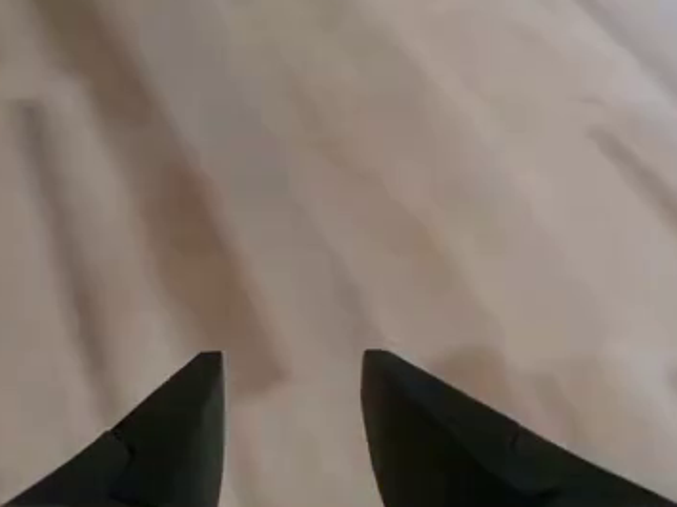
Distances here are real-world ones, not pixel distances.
Between the spot at (271, 397) and the spot at (319, 77), the distance is 18.1 cm.
The vector from the spot at (571, 161) to the spot at (498, 210) has a length of 4.4 cm.
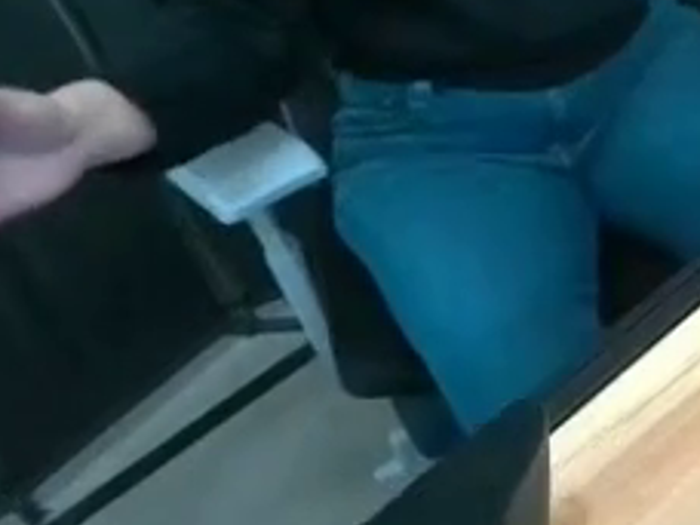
Between the spot at (563, 69) and the spot at (201, 474), the distance is 137.1 cm.
The vector from the spot at (698, 145) to the spot at (523, 7) has a length of 15.1 cm.
